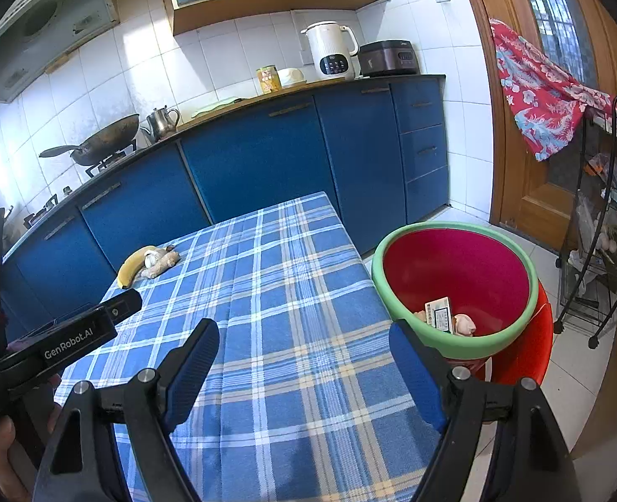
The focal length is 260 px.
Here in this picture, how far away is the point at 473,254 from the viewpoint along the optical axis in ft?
1.259

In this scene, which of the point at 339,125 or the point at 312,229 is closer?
the point at 312,229

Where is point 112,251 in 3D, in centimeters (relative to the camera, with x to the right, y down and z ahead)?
(-62.5, -0.1, 64.1)

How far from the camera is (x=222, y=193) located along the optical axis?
760 mm

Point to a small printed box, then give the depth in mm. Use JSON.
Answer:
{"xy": [438, 314], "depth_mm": 425}

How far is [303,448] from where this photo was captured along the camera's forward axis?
6.34 inches

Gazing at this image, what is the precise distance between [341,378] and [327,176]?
808mm

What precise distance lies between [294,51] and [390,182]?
88.7 cm

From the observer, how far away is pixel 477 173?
1102mm

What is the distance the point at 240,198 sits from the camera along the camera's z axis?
79.6 centimetres

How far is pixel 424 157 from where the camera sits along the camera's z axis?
3.698 ft

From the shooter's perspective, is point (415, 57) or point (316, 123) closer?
point (316, 123)

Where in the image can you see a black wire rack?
(601, 236)

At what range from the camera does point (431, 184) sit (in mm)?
1228

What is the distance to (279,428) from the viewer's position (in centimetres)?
18.0

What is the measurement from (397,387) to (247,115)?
2.548ft

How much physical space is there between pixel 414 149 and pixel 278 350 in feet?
3.736

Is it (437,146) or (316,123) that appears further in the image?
(437,146)

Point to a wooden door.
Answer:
[527, 210]

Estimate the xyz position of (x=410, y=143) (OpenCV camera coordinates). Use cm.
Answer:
(47.4, -49.6, 104.6)
